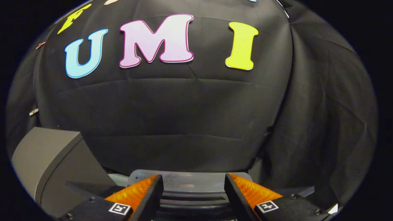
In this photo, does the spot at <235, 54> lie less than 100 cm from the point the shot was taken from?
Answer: Yes.
